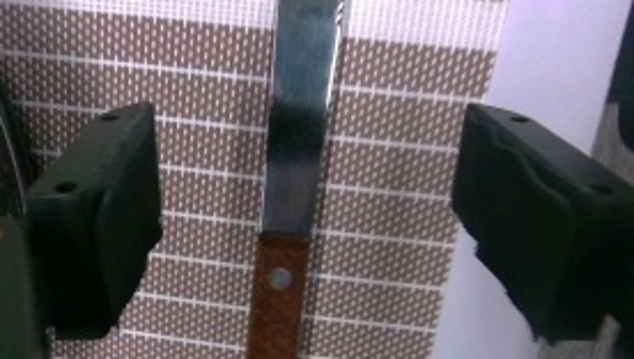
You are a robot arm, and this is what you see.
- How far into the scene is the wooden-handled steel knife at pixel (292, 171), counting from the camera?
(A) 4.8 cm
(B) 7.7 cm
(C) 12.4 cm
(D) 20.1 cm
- C
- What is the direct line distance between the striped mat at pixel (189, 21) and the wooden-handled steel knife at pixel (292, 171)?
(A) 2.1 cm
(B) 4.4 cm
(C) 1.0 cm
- B
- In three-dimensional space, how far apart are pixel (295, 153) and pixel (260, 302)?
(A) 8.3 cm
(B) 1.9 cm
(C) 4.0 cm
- C
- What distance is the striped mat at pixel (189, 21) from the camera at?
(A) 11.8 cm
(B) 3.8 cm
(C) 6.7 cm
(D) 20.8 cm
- A
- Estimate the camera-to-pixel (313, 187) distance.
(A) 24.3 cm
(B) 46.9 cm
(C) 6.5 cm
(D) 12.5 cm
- D
